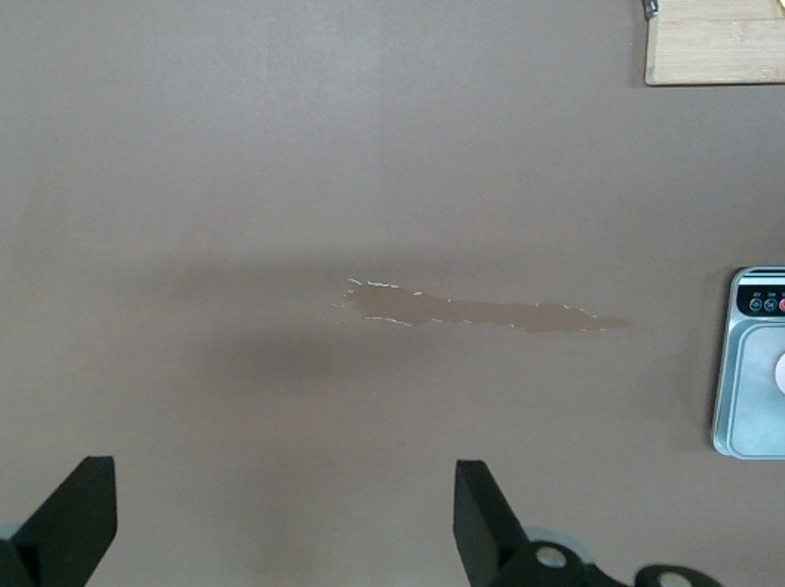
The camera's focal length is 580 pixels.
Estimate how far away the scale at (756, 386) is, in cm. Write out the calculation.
Physical size ≈ 19.7 cm
Edges: (753, 267), (753, 458)
Size in pixels = 458 - 267 = 191 px
Distance = focal length × physical size / size in pixels = 580 × 19.7 / 191 = 59.8 cm
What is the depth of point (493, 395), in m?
0.606
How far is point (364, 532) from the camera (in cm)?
64.0
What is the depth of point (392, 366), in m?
0.601
